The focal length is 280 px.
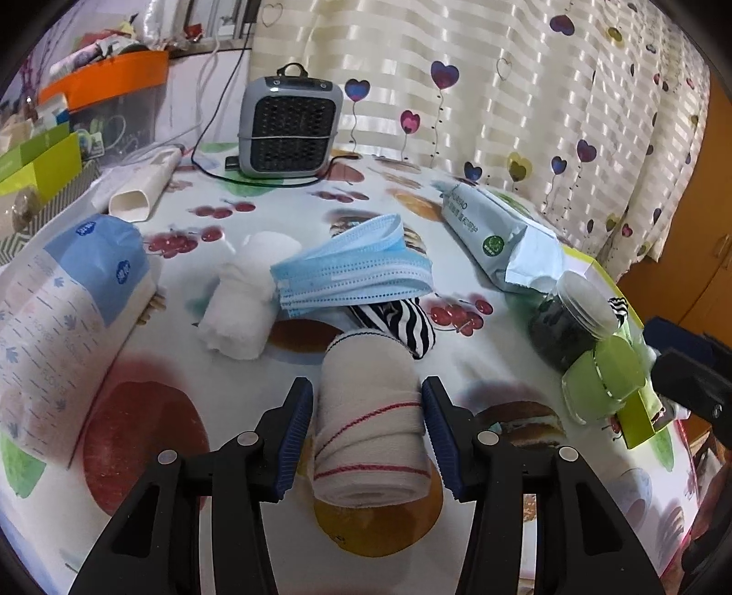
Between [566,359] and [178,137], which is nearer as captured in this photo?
[566,359]

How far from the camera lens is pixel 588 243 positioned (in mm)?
711

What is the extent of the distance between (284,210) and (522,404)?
0.893 ft

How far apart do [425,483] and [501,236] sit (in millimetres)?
233

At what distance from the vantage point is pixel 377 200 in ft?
1.068

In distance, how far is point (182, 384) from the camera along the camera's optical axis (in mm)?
126

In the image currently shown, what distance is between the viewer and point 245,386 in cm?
13.7

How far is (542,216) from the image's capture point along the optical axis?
1.660 ft

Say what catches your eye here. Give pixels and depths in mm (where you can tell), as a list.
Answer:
- tissue pack (64, 316)
- zebra-striped sock (399, 323): 168 mm
- green jar (604, 380)
- white rolled cloth (240, 298): 145 mm
- grey heater (291, 126): 261 mm

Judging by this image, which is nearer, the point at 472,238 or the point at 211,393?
the point at 211,393

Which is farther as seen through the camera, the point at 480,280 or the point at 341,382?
the point at 480,280

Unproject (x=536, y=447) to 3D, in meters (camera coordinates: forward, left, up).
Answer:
(0.144, -0.113, -0.090)

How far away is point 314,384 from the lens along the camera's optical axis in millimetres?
148

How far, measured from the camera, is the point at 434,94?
0.439 metres

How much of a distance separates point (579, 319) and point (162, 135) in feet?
2.522

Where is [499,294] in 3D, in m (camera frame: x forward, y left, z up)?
(0.248, -0.128, 0.016)

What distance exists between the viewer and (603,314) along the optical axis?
0.560ft

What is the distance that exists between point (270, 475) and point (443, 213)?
33.3 cm
